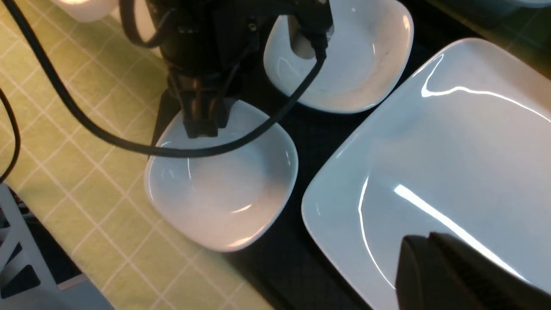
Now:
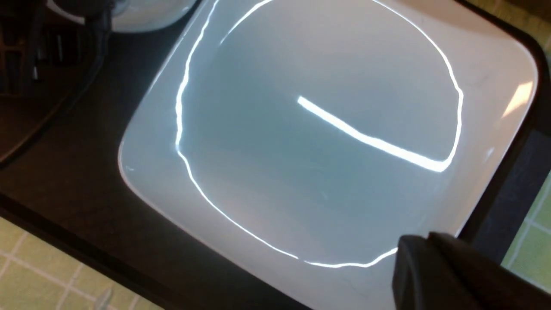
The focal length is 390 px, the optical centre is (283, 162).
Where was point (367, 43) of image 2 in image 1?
[529, 149]
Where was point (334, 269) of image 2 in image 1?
out of view
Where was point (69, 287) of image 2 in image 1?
[229, 300]
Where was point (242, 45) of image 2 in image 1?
[414, 132]
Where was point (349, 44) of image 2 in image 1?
[512, 147]
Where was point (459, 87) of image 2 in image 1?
out of view
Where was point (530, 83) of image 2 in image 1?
out of view
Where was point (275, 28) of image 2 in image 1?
[445, 123]
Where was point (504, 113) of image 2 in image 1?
out of view
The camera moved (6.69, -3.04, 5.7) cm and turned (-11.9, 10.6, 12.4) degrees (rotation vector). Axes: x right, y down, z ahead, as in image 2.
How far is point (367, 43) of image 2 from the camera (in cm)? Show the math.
Same point in image 1: (529, 149)
Lens distortion: small
Corrected for the turn = (529, 149) rotated by (11.9, -10.6, -12.4) degrees = (429, 28)
Parallax in x = 429 - 367 = 62 px
Pixels from centre = 429 - 283 = 146 px
Depth = (focal length * move right - pixels from centre * move ahead) / parallax = (390 * 6.69 - 146 * 5.7) / 62 = (2609.1 - 832.2) / 62 = 1776.9 / 62 = 28.7 cm
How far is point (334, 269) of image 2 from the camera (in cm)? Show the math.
Same point in image 1: out of view, so can't triangulate
Depth ~ 28.2 cm
